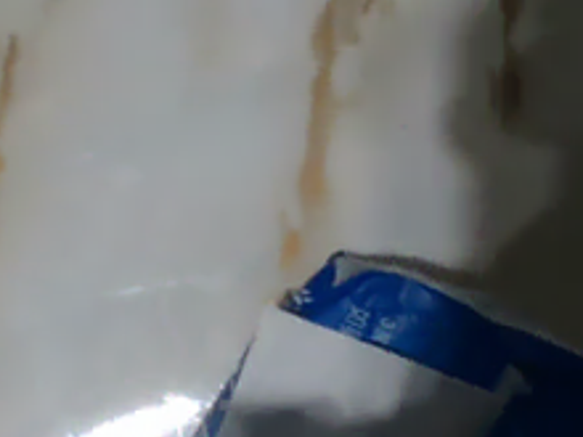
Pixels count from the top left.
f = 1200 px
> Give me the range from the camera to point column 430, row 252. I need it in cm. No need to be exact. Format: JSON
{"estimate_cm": 32}
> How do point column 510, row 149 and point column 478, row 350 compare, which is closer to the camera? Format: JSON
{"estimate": "point column 478, row 350"}
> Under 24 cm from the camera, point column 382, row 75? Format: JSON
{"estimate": false}
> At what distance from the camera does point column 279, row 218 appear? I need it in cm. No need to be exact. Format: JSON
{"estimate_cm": 32}
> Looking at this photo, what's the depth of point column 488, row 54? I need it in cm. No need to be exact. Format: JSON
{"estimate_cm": 33}
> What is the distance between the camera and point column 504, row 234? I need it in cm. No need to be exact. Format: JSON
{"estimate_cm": 32}
